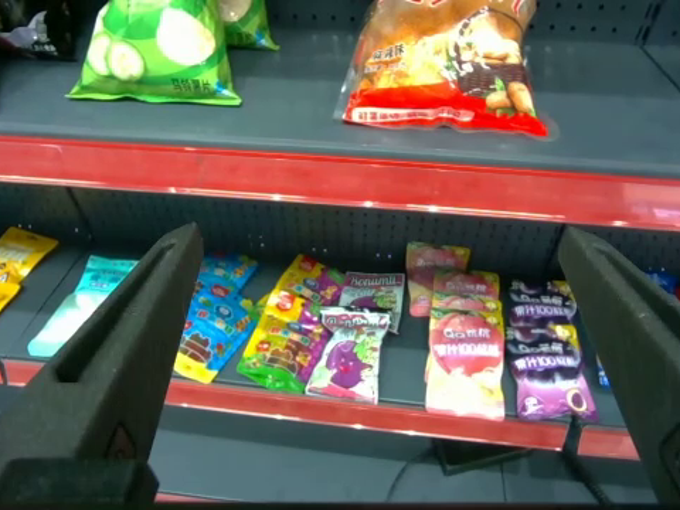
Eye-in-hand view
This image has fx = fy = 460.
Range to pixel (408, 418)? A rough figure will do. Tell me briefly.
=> About 0.64 metres.
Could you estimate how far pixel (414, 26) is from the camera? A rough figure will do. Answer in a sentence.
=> The camera is 0.40 metres from pixel (414, 26).
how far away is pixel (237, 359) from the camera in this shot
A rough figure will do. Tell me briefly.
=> 0.70 metres.
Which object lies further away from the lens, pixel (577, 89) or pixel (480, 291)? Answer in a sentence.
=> It would be pixel (480, 291).
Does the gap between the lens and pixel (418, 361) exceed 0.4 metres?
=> Yes
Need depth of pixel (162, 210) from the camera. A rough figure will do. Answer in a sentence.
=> It's roughly 0.86 metres from the lens.
